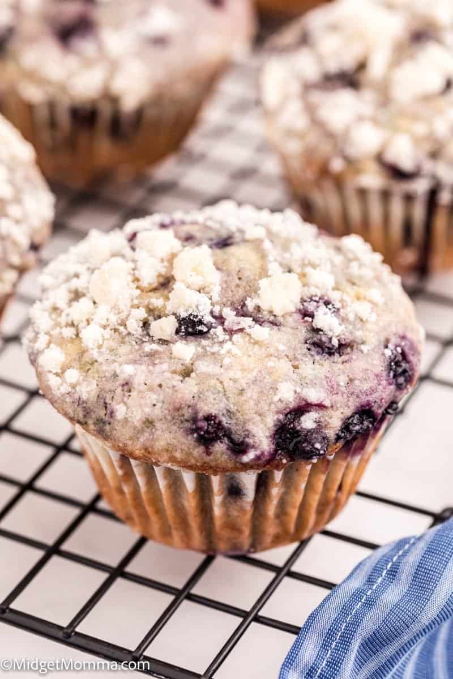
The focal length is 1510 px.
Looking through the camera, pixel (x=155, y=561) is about 32.7 centimetres away.
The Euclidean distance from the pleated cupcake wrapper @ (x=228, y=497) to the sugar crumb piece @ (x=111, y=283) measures 4.9 centimetres.
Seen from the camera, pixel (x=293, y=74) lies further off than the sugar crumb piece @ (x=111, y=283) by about 9.9 centimetres.
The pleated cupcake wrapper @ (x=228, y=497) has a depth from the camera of 30.2 centimetres.
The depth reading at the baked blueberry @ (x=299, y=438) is 28.7 centimetres.
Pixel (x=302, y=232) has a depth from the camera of 32.4 centimetres.
